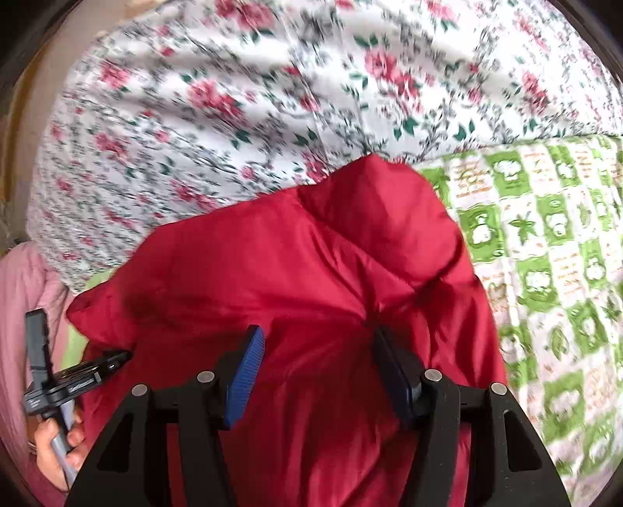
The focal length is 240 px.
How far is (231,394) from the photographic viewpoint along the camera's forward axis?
0.069 metres

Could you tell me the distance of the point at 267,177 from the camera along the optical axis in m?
0.208

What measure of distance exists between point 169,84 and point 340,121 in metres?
0.157

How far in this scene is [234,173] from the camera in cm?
20.5

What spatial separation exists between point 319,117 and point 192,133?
4.60 inches

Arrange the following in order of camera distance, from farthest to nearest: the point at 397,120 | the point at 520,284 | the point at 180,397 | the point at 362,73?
the point at 397,120, the point at 362,73, the point at 520,284, the point at 180,397

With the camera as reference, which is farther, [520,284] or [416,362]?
[520,284]

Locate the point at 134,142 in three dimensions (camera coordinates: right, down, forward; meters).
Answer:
(-0.187, -0.128, 0.168)

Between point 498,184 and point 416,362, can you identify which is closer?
point 416,362

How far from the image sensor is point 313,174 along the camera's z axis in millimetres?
207

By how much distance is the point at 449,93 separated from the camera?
13.3cm

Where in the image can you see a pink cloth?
(20, 312)

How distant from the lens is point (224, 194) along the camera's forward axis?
221 millimetres

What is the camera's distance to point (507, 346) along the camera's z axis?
101mm

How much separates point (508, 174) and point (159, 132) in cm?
31.1

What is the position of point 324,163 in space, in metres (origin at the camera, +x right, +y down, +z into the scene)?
(0.008, -0.091, 0.197)

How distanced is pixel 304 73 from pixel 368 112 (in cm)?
5.9

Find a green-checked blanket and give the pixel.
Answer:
[545, 242]

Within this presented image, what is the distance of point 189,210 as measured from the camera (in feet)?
0.766
